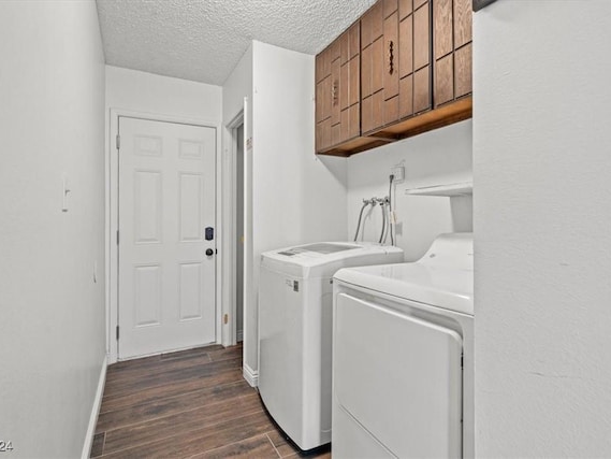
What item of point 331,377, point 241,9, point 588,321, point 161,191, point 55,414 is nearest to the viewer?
point 588,321

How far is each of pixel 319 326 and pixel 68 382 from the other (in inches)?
40.5

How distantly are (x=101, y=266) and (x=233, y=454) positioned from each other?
1632 millimetres

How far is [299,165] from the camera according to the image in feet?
8.27

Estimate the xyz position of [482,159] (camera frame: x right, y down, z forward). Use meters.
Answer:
(0.31, -0.12, 0.59)

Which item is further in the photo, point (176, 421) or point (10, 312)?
point (176, 421)

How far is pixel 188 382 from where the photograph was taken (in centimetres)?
235

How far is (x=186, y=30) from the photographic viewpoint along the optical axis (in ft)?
7.40

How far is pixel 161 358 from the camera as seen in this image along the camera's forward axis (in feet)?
9.11

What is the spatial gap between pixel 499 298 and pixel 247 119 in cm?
225

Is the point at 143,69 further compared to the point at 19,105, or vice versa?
the point at 143,69

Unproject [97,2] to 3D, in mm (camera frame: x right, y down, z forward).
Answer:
(-1249, -1357, 1960)

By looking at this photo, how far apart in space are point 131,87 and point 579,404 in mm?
3321

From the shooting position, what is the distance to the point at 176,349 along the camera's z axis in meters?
2.94

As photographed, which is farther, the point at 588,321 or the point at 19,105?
the point at 19,105

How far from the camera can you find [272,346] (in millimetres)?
1916

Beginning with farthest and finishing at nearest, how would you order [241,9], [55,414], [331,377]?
[241,9] > [331,377] > [55,414]

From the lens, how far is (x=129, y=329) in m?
2.78

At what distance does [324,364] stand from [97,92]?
7.18 feet

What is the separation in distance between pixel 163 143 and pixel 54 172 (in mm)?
2042

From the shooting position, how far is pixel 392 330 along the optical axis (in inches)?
43.0

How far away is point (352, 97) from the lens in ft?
6.96

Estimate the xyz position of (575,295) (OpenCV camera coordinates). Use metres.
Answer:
(0.36, 0.09, 0.46)
